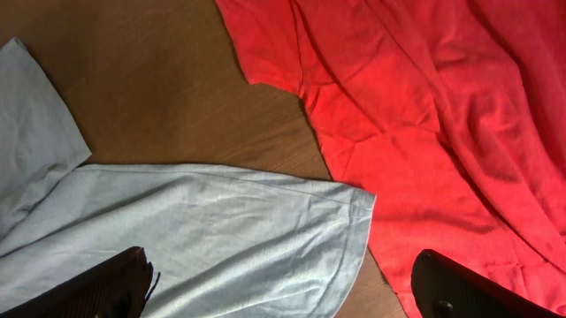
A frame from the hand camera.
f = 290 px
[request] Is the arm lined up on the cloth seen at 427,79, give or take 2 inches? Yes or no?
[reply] No.
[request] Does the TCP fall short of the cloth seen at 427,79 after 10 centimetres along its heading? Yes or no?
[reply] Yes.
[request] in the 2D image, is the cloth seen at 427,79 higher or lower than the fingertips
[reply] Higher.
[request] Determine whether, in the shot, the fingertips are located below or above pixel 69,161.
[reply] Below.
